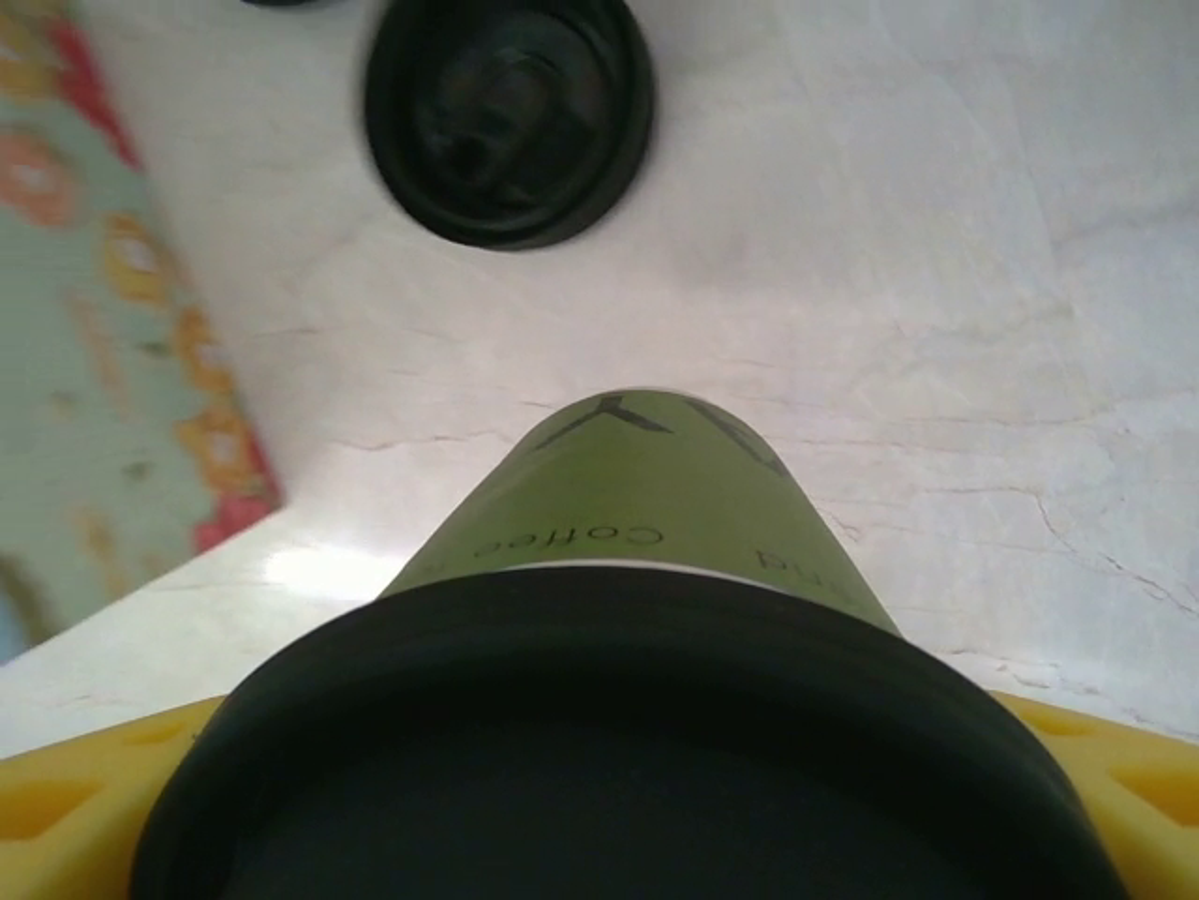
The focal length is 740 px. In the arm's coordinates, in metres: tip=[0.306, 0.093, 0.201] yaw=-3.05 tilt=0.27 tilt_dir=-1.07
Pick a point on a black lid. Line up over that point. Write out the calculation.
Black lid: pixel (510, 107)
Spot straight below the gripper: (655, 438)
Offset right in the image ≈ -0.044 m
Offset up in the image ≈ 0.111 m
Image right, in the arm's axes = (cos(yaw), sin(yaw)) = (cos(-3.05), sin(-3.05)) = (-0.996, -0.091)
Image up, in the arm's axes = (-sin(yaw), cos(yaw)) = (0.091, -0.996)
Move = offset right × image right + offset up × image up = -0.044 × (-0.996, -0.091) + 0.111 × (0.091, -0.996) = (0.054, -0.107) m
Goal = tip + move = (0.306, 0.093) + (0.054, -0.107) = (0.360, -0.014) m
Distance to move = √(0.054² + (-0.107)²) = 0.120 m
Lined up already (within 0.02 m)? 0.120 ≥ 0.02, so no
